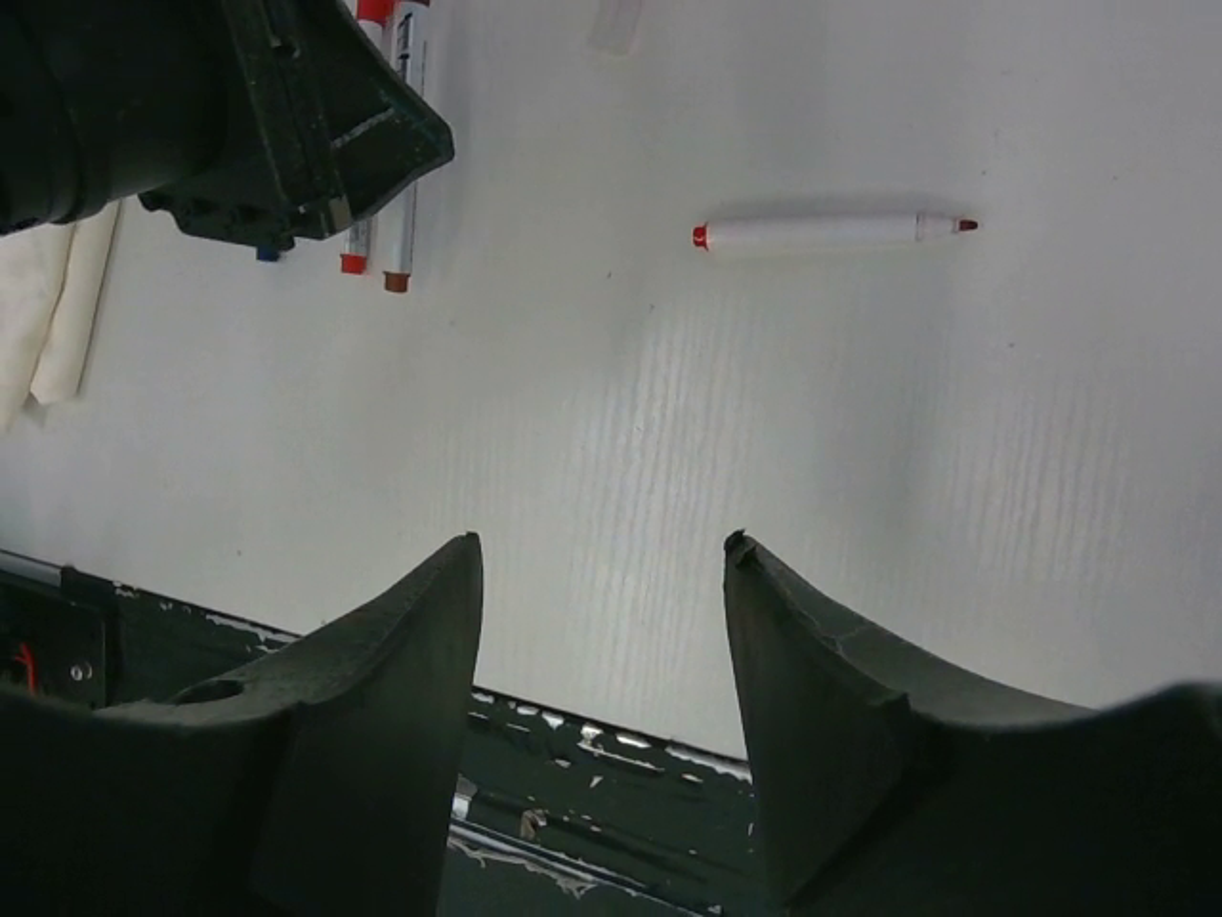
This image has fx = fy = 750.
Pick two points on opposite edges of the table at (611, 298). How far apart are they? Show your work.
Actual size ≈ 24.8 cm
Endpoints: (611, 56), (611, 721)
Size in the image = 721 − 56 = 665 px
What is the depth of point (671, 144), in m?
0.26
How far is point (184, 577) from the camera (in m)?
0.38
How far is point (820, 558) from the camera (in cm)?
25.4
